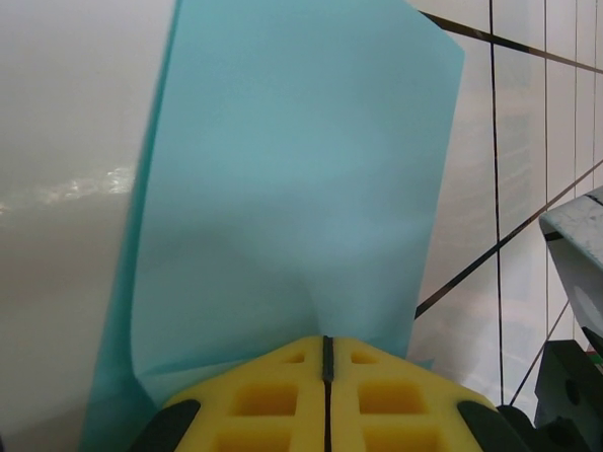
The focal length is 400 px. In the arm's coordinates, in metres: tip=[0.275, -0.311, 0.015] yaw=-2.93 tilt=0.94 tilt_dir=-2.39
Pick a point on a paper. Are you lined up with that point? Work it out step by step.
Paper: pixel (309, 94)
Spot straight below the gripper: (302, 348)
Gap right in the image ≈ 0.001 m
Gap up in the image ≈ 0.062 m
Image right, in the arm's axes = (cos(yaw), sin(yaw)) = (cos(-2.93), sin(-2.93)) = (-0.978, -0.210)
Image up, in the arm's axes = (-sin(yaw), cos(yaw)) = (0.210, -0.978)
Move = gap right × image right + gap up × image up = 0.001 × (-0.978, -0.210) + 0.062 × (0.210, -0.978) = (0.012, -0.061) m
Goal = tip + move = (0.275, -0.311) + (0.012, -0.061) = (0.287, -0.372) m
Distance to move = √(0.012² + (-0.061)²) = 0.062 m
Lined up (within 0.02 m)? 0.062 ≥ 0.02, so no
